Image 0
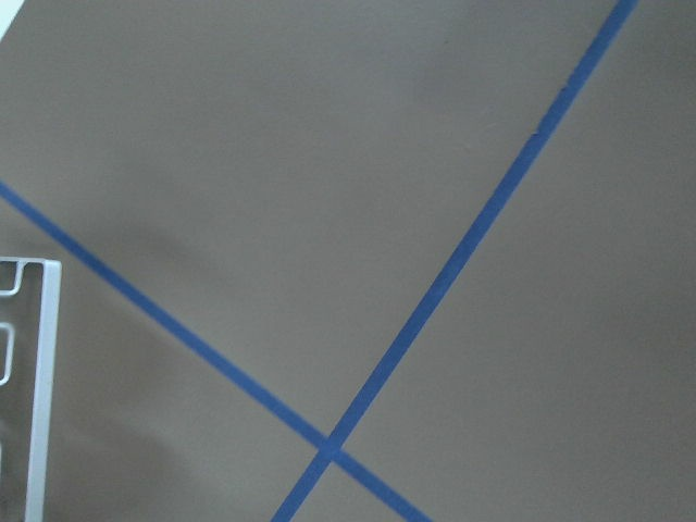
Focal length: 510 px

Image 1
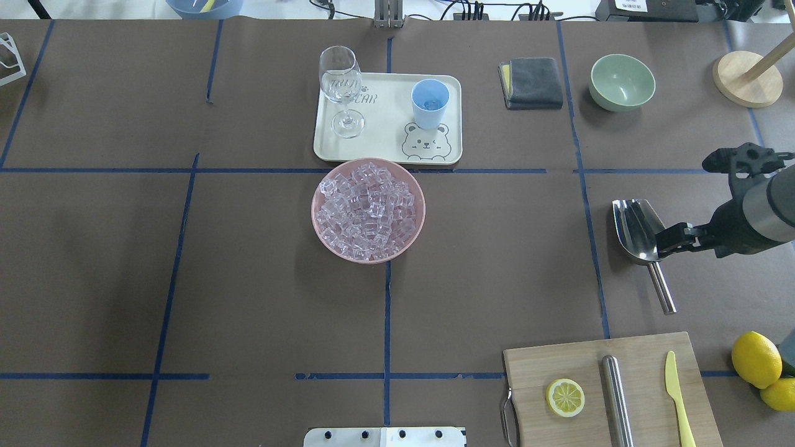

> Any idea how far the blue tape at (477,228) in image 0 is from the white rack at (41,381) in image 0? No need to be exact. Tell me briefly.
About 32 centimetres.
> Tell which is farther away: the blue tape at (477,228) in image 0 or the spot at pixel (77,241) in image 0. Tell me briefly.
It's the spot at pixel (77,241) in image 0.
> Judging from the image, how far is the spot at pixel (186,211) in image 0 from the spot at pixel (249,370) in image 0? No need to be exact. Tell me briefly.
Estimated: 12 centimetres.
